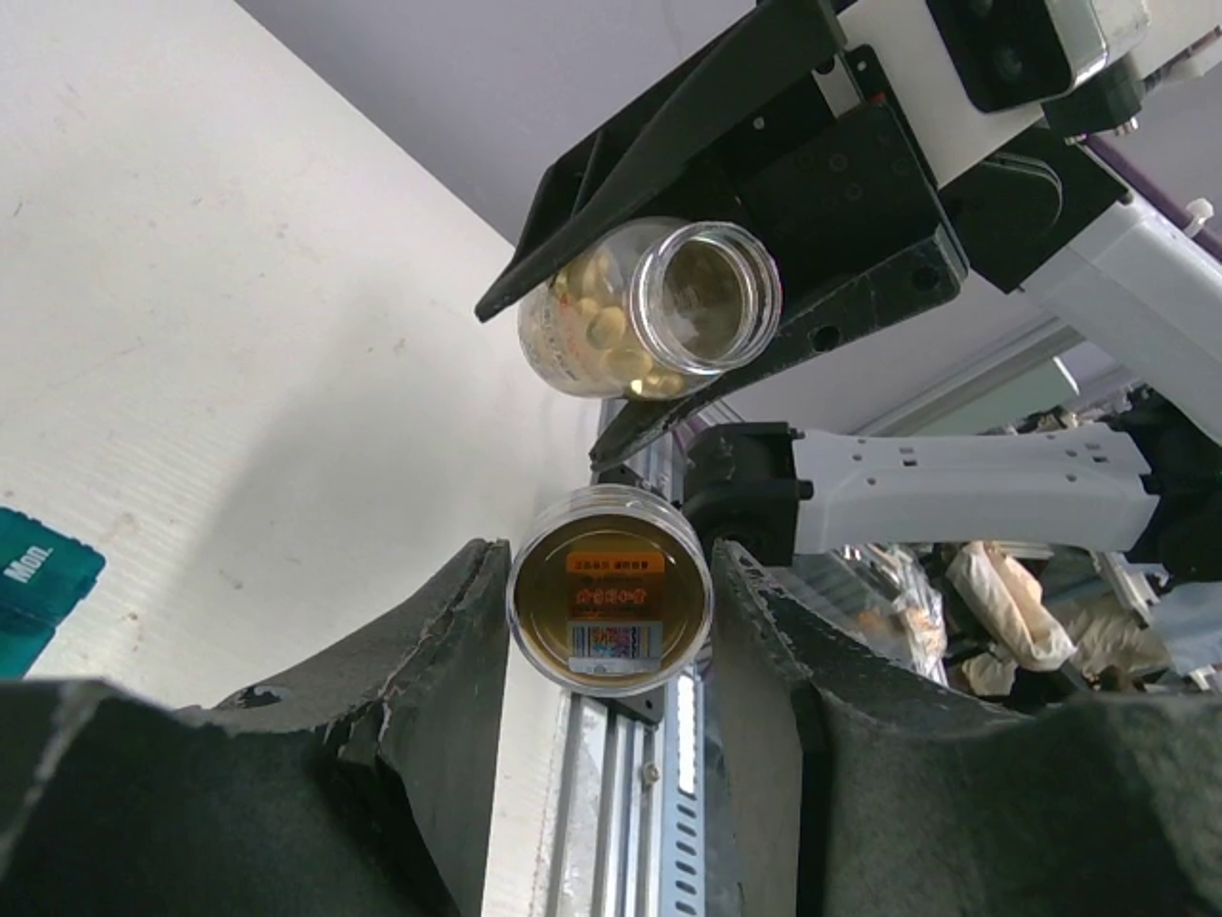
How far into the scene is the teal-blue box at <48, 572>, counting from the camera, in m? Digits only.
0.251
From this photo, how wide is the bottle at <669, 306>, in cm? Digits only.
4.7
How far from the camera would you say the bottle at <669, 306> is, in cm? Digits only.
17.9
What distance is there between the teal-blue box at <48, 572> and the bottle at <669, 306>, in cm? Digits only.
22.9
